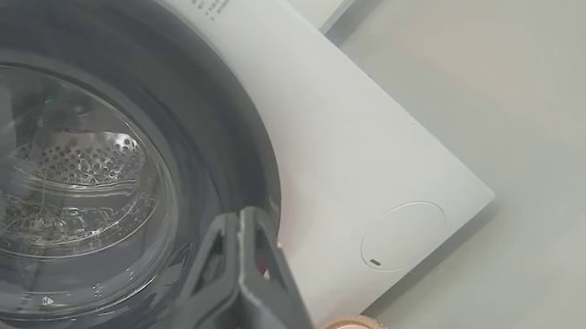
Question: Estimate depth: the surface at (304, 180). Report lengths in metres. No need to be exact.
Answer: 0.46

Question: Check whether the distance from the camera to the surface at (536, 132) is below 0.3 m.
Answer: No.

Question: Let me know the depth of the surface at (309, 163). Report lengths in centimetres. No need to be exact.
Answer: 45

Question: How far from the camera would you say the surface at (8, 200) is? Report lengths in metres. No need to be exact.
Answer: 0.43

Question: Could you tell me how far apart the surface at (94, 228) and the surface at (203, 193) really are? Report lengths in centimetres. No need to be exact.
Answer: 16

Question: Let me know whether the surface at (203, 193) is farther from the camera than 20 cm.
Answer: Yes.

